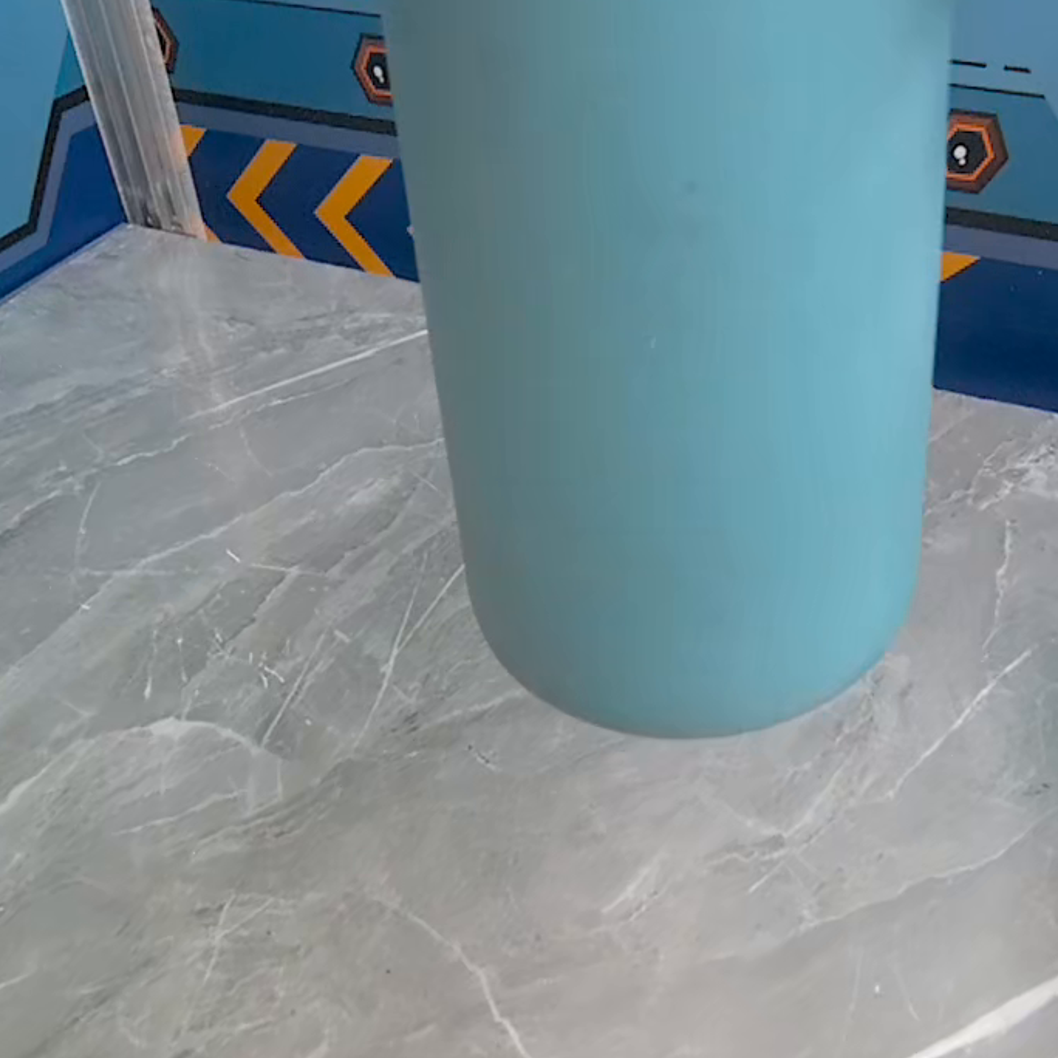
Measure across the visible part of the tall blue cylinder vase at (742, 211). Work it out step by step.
Physical span ~ 7.7 cm
Opposite edges: (413, 211), (941, 211)
Apparent span = 941 - 413 = 528 px
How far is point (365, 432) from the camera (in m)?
0.60
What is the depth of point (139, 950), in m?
0.37
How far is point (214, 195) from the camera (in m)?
0.84
